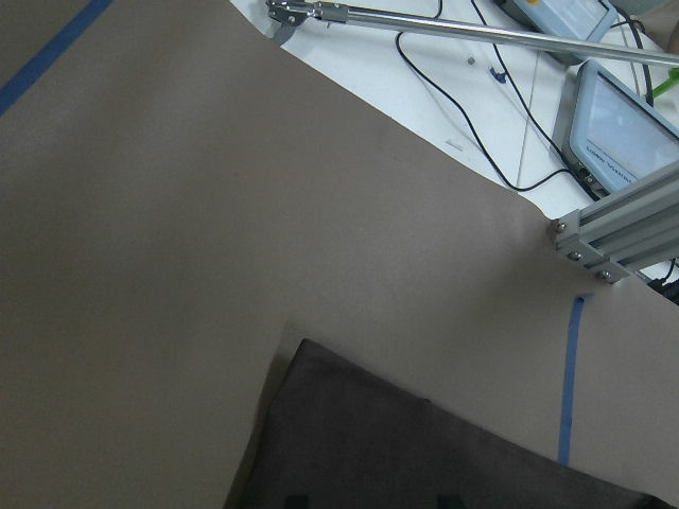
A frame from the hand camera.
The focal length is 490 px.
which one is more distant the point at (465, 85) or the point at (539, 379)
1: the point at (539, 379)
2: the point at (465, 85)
2
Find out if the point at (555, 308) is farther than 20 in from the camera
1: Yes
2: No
2
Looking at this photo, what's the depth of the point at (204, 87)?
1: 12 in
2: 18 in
1
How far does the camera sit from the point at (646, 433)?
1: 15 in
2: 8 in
1
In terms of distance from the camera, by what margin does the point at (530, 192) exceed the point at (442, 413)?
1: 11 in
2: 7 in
1
